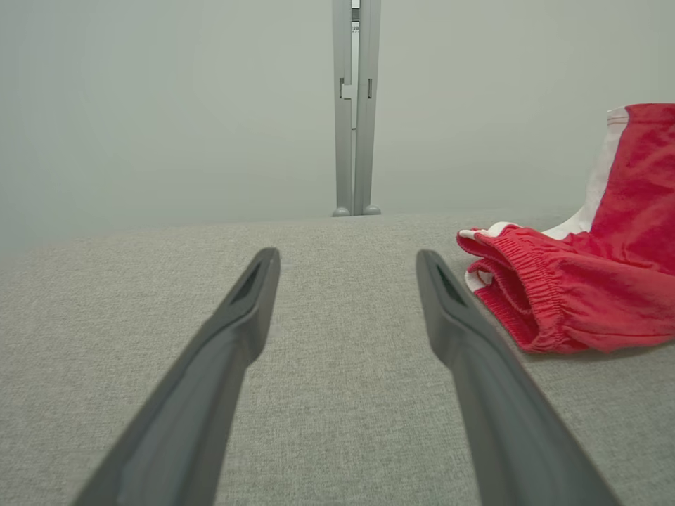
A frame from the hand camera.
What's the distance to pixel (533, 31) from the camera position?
Depth: 620 millimetres.
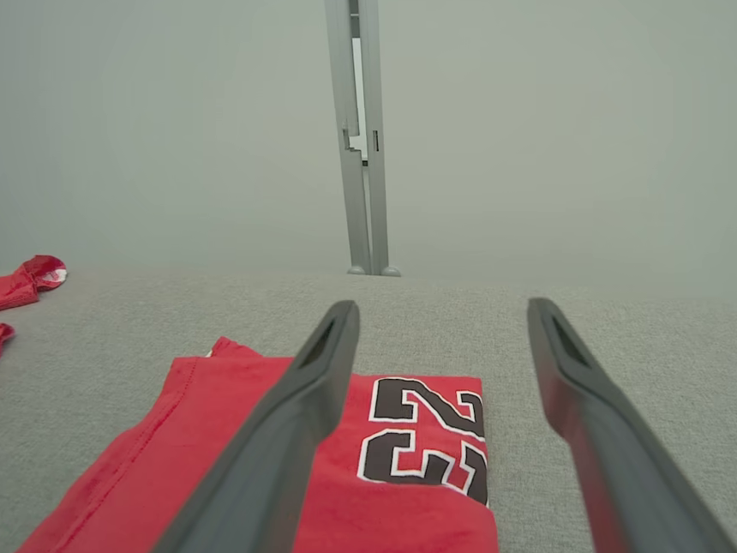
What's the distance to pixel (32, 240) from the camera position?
Depth: 1070 millimetres.
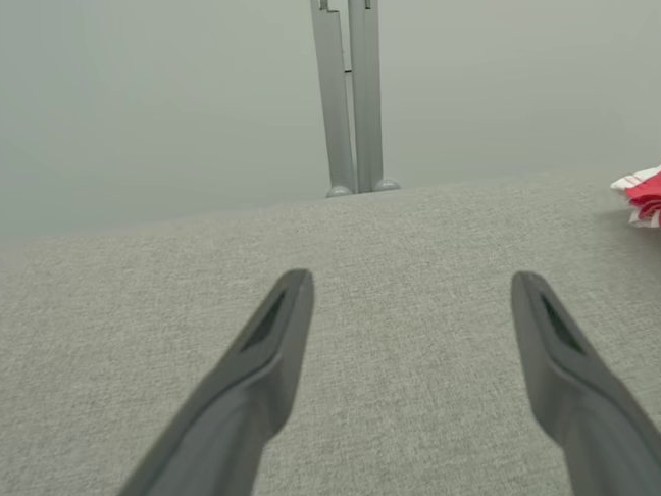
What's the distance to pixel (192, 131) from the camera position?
Depth: 665 millimetres.
